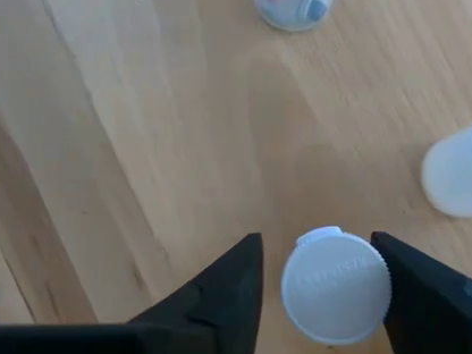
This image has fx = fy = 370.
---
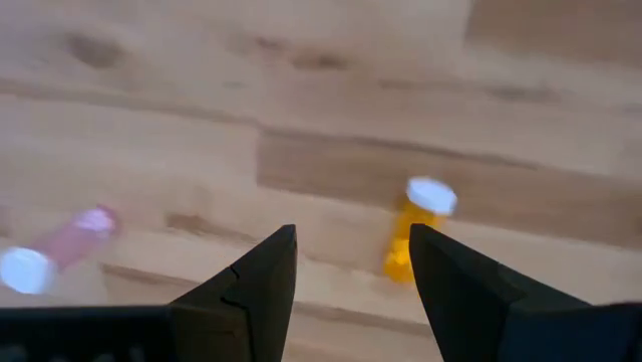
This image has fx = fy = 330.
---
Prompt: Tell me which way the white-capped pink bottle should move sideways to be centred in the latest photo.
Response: right

